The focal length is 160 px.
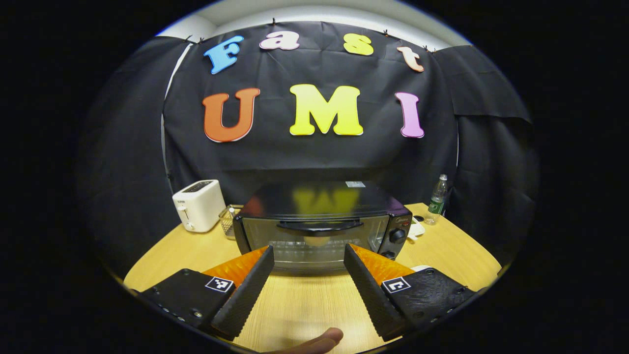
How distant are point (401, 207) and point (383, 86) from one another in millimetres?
725

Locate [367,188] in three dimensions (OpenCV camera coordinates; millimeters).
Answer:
(139, 21, 379)

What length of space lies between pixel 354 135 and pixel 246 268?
68.1 cm

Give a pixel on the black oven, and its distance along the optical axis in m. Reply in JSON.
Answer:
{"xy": [319, 228], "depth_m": 0.214}

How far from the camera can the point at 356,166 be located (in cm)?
67.6

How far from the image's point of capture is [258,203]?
0.954 ft

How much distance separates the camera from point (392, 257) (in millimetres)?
250

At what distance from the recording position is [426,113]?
624 millimetres

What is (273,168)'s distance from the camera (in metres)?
0.67

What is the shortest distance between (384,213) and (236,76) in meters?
0.88

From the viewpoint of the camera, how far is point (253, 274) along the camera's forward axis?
0.278 feet

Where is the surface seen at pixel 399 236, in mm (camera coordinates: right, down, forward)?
(151, 109, 227)

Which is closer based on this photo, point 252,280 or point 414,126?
point 252,280

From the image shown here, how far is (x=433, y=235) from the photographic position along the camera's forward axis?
369 mm

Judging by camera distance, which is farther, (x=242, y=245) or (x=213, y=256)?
(x=213, y=256)

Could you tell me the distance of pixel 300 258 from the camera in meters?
0.27

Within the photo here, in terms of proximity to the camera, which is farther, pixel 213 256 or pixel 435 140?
pixel 435 140

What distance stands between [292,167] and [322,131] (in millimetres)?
225
